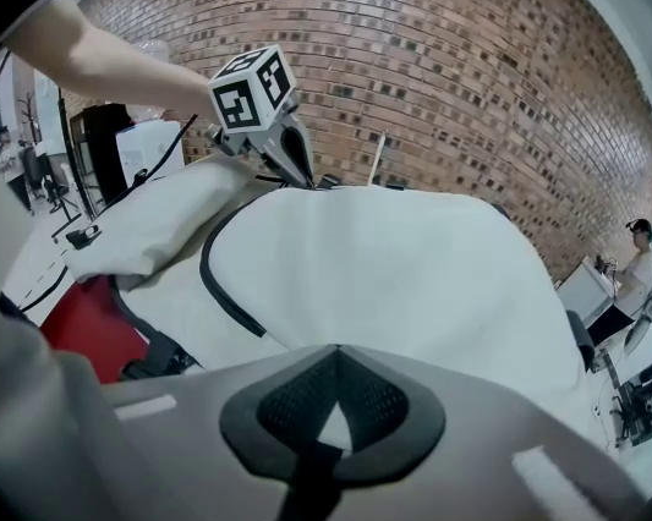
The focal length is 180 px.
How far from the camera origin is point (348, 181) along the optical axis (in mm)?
1000

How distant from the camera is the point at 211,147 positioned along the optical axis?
96.2cm

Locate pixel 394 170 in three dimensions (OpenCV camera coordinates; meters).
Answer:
(0.369, -0.491, 0.905)

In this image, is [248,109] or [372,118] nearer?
[248,109]

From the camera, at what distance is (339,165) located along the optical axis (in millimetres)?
947

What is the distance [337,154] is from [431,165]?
0.517 m

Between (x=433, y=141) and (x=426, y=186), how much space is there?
25.5cm

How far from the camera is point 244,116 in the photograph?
14.2 centimetres

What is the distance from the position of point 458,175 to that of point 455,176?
16mm

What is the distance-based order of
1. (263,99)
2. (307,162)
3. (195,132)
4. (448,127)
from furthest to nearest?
(195,132)
(448,127)
(307,162)
(263,99)

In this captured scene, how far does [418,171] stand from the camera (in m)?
0.880

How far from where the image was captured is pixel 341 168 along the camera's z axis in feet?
3.124

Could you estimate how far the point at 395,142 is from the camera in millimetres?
806

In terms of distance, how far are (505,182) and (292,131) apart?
1.276 metres

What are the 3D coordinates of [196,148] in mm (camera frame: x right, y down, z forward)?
(-862, -723, 974)

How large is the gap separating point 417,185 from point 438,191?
135 millimetres

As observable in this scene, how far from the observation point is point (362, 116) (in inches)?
29.68

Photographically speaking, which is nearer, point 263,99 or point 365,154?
point 263,99

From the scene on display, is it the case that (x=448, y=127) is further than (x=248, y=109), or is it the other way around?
(x=448, y=127)

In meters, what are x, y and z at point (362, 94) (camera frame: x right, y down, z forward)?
(0.161, -0.782, 0.682)

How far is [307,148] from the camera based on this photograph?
270 millimetres

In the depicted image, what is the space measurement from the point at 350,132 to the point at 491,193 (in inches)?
36.18

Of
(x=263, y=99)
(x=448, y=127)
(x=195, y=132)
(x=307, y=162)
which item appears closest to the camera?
(x=263, y=99)
